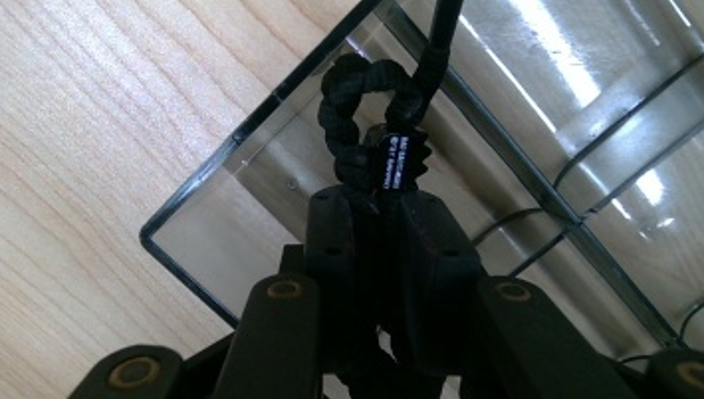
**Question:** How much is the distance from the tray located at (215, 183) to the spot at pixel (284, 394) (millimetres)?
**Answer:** It's about 81 mm.

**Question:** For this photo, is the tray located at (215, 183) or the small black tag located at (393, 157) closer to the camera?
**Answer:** The small black tag is closer to the camera.

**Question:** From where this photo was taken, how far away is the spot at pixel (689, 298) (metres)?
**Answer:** Looks like 0.125 m.

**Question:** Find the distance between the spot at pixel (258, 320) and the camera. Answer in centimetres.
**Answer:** Its depth is about 6.0 cm.

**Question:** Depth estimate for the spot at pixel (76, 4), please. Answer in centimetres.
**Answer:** 10.7 cm from the camera.

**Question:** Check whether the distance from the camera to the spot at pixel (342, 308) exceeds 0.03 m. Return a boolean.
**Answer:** True

